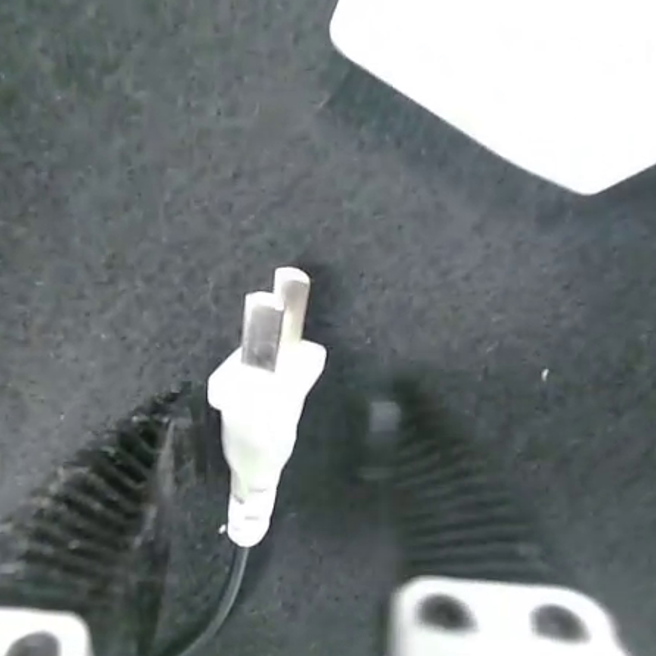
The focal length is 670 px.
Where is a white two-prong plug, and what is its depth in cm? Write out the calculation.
Pixel: (264, 389)
Edge pixels: (208, 387), (300, 419)
Size in pixels = sqrt((300 - 208)**2 + (419 - 387)**2) = 97 px
Actual size ~ 1.6 cm
Depth = focal length * actual size / size in pixels = 670 * 1.6 / 97 = 11.1 cm
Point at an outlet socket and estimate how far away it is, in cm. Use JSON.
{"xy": [540, 58], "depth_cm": 8.9}
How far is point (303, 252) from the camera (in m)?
0.116
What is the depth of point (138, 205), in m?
0.113
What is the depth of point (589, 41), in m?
0.086
